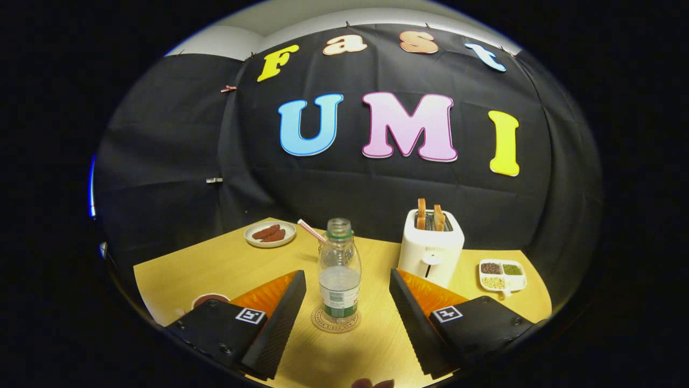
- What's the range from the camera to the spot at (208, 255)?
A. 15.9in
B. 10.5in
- A
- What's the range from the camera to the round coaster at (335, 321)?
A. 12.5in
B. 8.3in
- B
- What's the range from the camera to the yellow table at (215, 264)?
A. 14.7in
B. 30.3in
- A
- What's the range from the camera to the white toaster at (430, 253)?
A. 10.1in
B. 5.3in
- A
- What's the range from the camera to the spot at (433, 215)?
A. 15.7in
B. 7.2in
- A
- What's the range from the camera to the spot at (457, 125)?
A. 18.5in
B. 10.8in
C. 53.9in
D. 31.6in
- A
